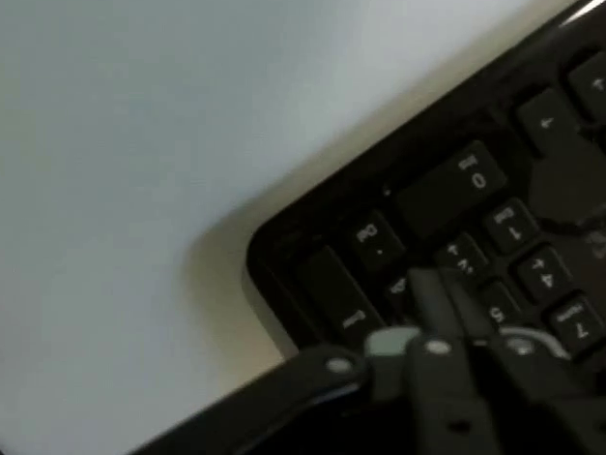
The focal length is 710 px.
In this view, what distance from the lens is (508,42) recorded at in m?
0.230

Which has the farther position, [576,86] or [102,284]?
[102,284]

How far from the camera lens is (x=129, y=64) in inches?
8.91

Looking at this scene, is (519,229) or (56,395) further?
(56,395)

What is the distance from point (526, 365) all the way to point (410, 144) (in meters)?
0.113

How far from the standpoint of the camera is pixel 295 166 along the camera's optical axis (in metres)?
0.234

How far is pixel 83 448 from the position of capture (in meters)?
0.249

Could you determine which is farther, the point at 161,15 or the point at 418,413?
the point at 161,15

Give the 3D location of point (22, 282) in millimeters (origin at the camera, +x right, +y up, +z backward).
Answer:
(-94, -18, -237)

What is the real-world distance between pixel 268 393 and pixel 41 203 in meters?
0.149

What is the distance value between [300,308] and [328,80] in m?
0.074

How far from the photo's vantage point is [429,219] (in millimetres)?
221

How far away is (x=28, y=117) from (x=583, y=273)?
18.4 centimetres

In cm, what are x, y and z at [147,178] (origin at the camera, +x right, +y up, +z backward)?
(-5.1, 1.6, -23.3)

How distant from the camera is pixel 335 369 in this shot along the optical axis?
0.118m

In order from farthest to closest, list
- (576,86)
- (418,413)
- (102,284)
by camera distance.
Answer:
(102,284) > (576,86) > (418,413)

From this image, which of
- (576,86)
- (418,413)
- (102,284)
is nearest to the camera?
(418,413)

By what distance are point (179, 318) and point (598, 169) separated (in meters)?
0.145

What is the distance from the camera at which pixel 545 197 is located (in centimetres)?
22.2

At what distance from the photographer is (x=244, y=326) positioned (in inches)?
9.59

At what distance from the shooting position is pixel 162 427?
24.9cm

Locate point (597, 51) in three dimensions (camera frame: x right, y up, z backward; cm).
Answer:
(9.0, 5.3, -21.7)
